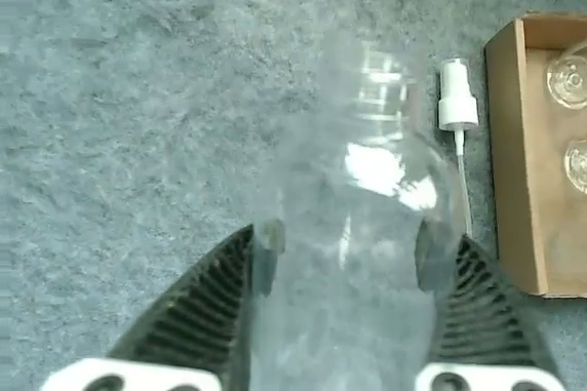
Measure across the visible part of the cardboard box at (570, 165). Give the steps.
Actual size ≈ 15.8 cm
Edge pixels: (570, 13), (570, 297)
Size in the image = 297 - 13 = 284 px
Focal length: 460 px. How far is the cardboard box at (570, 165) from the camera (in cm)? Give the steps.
Depth = focal length × actual size / size in the image = 460 × 15.8 / 284 = 25.6 cm
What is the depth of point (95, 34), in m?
0.26
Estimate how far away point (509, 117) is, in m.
0.27
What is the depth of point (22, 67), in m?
0.26
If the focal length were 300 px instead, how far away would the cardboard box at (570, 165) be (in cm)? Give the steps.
Depth = focal length × actual size / size in the image = 300 × 15.8 / 284 = 16.7 cm
